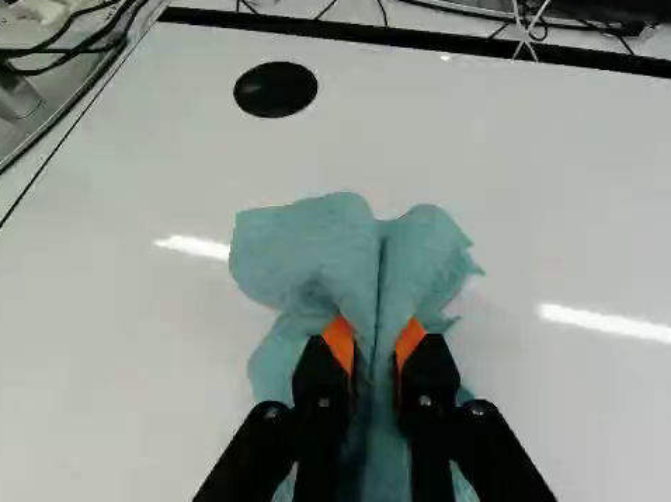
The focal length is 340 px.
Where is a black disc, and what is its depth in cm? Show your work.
Location: (280, 87)
Endpoints: (233, 89), (316, 89)
Apparent span = 316 - 233 = 83 px
True span ≈ 8.5 cm
Depth = focal length · true span / apparent span = 340 · 8.5 / 83 = 34.8 cm
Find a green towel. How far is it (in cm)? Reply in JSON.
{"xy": [372, 275], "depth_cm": 14.8}
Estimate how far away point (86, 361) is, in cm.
21.6
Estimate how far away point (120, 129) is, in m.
0.32
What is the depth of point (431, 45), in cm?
39.9
